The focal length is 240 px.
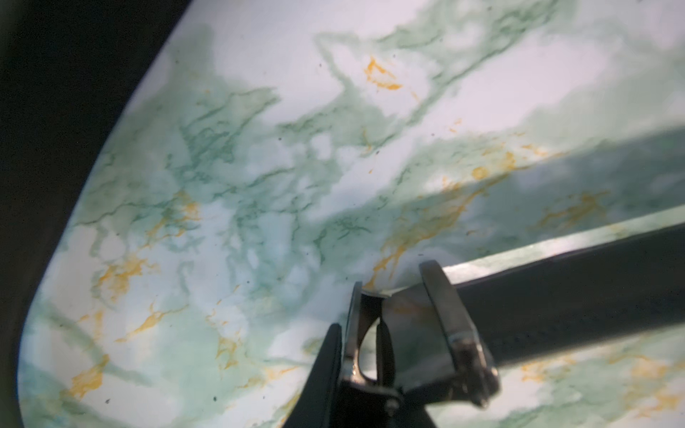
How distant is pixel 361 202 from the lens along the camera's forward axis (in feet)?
0.289

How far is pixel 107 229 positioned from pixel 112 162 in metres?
0.027

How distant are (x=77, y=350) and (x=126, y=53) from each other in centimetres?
13.2

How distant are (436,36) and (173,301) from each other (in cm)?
13.9

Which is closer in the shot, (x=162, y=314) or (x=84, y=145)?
(x=84, y=145)

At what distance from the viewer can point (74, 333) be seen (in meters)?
0.112

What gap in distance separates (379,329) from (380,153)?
0.060m

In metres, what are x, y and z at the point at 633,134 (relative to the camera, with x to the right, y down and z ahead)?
(0.091, -0.020, 0.078)

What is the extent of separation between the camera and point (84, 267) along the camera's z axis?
0.332 feet

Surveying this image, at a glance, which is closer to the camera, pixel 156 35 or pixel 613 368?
pixel 156 35

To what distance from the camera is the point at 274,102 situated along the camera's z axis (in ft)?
0.261

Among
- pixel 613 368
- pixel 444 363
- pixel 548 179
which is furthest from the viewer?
pixel 613 368

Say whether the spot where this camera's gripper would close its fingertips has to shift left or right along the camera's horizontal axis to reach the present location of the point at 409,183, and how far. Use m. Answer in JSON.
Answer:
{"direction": "right", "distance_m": 0.020}

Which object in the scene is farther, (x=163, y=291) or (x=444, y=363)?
(x=163, y=291)

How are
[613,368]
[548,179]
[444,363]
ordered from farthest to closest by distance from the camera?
[613,368]
[548,179]
[444,363]

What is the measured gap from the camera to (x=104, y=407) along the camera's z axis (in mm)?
125

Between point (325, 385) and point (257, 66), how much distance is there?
0.090m

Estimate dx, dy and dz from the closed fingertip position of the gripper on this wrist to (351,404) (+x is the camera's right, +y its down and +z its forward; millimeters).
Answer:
(-1, -1, -32)

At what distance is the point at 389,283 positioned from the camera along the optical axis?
9.7 cm

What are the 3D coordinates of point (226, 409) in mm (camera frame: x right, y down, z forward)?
(-65, 100, 122)

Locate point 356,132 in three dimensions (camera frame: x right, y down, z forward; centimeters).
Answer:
(0.1, -2.2, 8.1)

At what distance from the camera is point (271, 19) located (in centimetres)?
7.3

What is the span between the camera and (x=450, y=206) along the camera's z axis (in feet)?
0.286

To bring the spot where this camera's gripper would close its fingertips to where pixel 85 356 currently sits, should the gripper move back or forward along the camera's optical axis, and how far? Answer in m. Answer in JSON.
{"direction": "forward", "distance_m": 0.020}

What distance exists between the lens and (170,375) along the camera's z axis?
117 mm

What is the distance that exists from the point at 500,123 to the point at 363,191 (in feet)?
0.163

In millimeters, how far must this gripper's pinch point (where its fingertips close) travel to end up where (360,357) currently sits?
10
